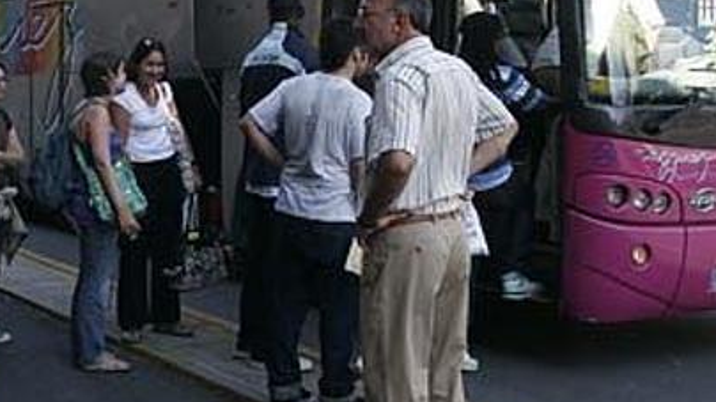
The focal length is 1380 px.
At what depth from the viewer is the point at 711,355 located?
8.28m

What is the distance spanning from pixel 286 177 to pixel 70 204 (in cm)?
156

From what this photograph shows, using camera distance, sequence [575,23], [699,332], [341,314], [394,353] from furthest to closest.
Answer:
[699,332] > [575,23] > [341,314] > [394,353]

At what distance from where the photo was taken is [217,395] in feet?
22.4

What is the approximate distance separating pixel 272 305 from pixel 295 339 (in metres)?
0.20

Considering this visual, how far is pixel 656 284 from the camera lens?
24.5 ft

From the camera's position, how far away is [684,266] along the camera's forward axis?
7.52 meters

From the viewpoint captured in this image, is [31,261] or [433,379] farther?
[31,261]

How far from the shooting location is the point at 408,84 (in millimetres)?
4435

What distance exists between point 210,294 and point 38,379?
9.76 ft

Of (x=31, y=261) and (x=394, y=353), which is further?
(x=31, y=261)

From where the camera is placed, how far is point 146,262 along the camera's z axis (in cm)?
795

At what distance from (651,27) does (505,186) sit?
1.13m

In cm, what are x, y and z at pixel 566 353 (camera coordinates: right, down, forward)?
(121, 89, 830)

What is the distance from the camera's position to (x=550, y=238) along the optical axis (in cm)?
769

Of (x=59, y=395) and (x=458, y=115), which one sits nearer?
(x=458, y=115)

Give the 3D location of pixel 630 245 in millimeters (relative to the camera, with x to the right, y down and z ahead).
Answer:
(1390, 229, 7348)

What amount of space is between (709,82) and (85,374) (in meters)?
3.68

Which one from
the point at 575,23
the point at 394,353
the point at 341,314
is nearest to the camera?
the point at 394,353

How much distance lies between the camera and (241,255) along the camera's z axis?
9.42 meters

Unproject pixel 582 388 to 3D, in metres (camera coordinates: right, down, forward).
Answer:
(1.16, 0.98, 7.41)

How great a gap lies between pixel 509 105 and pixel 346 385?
6.86 ft

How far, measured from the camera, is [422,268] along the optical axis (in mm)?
4510
